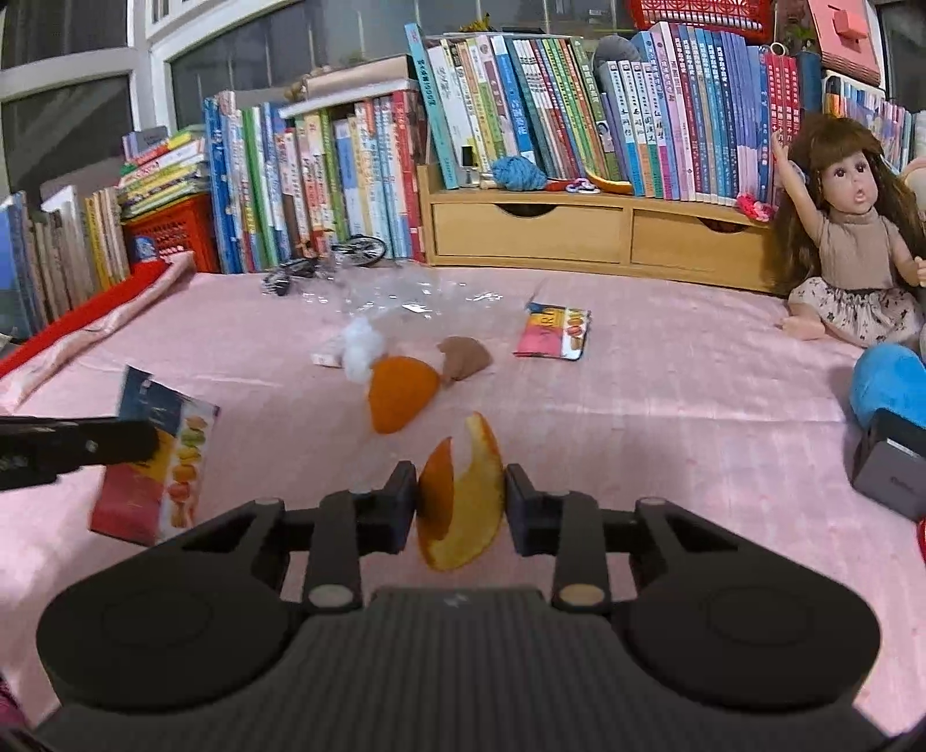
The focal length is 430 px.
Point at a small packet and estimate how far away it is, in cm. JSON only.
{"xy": [553, 333], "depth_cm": 32.3}
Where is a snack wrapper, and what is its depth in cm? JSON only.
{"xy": [160, 457], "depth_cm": 17.0}
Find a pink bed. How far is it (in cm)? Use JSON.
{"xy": [666, 405], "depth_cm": 25.6}
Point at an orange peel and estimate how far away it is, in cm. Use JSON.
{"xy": [400, 391], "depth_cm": 27.0}
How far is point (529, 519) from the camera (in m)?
0.094
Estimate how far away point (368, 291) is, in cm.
33.7
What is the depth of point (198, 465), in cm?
18.9
